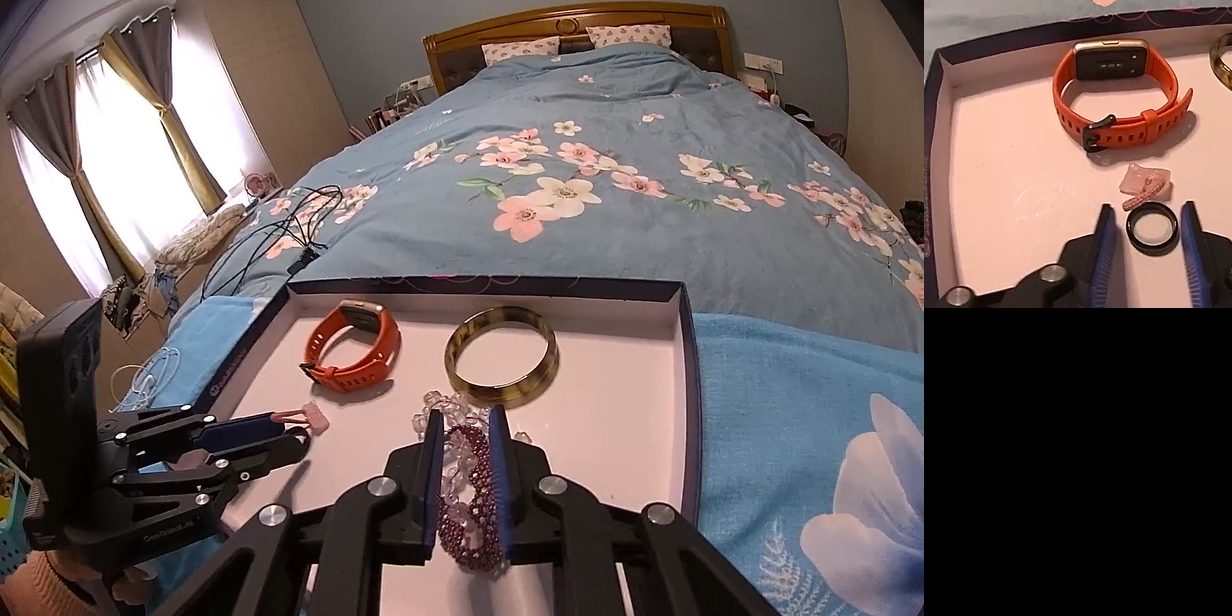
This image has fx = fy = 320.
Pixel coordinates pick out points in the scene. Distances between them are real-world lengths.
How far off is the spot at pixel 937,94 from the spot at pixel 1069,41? Approximately 8.2 centimeters
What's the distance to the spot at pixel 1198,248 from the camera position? Approximately 8.8 centimeters
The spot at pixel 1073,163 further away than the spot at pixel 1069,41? No
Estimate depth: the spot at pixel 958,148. Approximately 16.3 centimeters
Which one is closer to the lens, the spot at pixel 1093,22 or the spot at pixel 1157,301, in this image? The spot at pixel 1157,301
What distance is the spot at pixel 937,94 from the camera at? Approximately 16.1 centimeters
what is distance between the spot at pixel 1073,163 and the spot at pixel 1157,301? Approximately 7.4 centimeters
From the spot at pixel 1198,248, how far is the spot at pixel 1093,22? Approximately 13.9 centimeters
